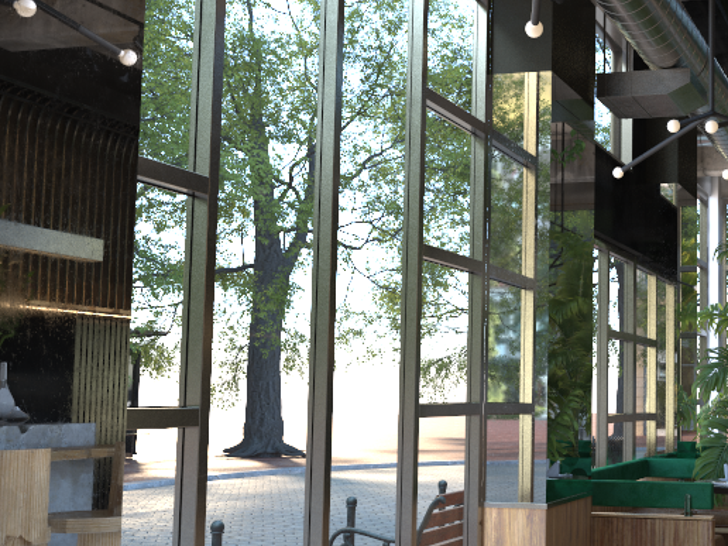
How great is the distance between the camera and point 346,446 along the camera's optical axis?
5.72 metres

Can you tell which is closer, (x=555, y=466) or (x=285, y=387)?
(x=285, y=387)

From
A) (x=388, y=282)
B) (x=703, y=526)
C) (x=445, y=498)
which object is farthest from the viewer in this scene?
(x=703, y=526)

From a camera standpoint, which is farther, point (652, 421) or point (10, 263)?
point (652, 421)

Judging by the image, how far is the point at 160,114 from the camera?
4455 millimetres

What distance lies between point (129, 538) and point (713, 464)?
7021mm

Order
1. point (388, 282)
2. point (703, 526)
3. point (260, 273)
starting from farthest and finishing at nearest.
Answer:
point (703, 526), point (388, 282), point (260, 273)

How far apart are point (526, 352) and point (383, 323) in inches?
53.1

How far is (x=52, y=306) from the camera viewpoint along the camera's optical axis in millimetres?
3247

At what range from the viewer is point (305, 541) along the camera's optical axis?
536 centimetres

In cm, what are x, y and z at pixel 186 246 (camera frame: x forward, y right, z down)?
(459, -61, -9)

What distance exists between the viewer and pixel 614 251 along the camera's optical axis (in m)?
10.2

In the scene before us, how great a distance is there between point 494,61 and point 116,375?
4437 mm

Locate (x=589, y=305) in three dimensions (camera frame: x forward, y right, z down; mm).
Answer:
(7947, 1434, 209)

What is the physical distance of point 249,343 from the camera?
196 inches

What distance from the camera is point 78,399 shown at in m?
3.33

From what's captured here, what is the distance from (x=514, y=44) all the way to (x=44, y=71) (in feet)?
14.8

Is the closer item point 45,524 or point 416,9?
point 45,524

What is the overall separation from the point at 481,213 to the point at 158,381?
10.6 ft

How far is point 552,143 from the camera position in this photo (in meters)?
7.23

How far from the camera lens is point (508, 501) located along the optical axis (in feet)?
23.3

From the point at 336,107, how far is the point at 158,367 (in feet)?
5.33

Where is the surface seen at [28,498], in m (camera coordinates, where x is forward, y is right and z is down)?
(3.16, -0.78, 0.53)
